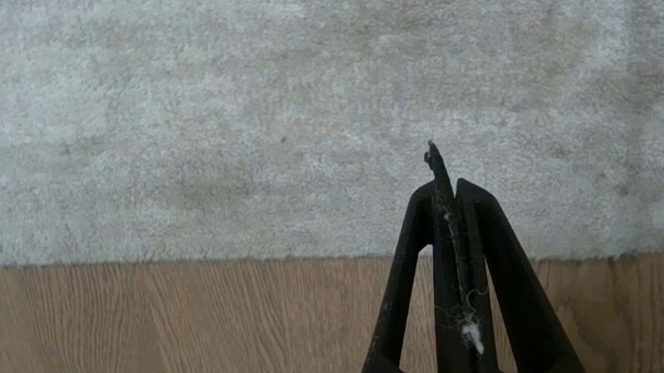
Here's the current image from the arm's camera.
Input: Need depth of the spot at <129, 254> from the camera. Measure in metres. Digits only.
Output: 0.552
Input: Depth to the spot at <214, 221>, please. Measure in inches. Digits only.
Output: 20.8
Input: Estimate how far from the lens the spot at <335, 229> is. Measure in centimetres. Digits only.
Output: 51.4
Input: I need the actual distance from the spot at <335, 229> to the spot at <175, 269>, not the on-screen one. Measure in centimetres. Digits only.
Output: 16.1
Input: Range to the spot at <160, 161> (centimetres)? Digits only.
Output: 51.8
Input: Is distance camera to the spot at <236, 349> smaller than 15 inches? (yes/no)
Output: No.
